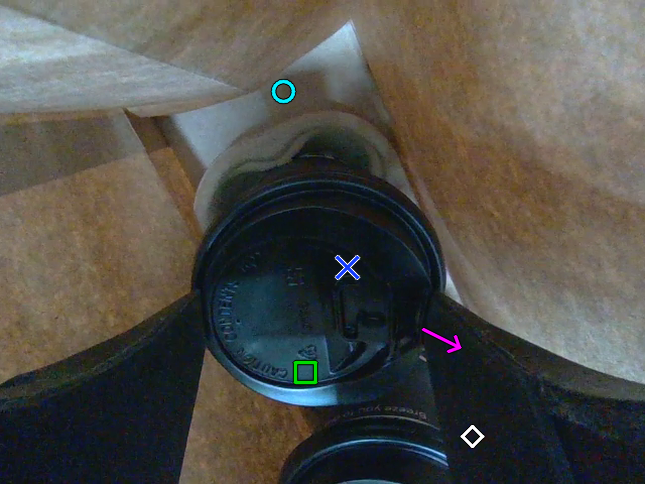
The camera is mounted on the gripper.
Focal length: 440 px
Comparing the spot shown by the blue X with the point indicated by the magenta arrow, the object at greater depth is the spot shown by the blue X.
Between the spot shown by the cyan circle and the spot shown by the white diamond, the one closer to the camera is the spot shown by the white diamond.
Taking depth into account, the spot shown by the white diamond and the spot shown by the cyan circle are 0.190 m apart.
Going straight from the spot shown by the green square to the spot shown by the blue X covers 0.039 m.
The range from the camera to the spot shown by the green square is 0.145 m.
